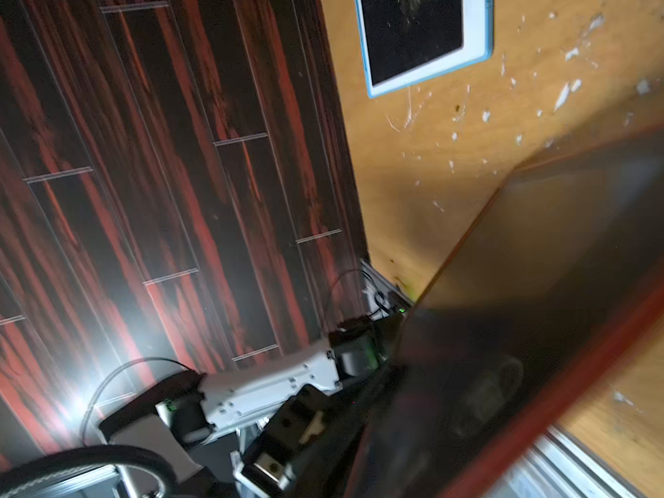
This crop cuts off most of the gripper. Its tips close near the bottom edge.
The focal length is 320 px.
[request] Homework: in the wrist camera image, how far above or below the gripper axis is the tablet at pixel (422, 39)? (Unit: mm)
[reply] up by 147 mm
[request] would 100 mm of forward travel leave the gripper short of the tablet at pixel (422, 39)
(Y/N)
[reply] Y
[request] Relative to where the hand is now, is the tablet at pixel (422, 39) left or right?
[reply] right
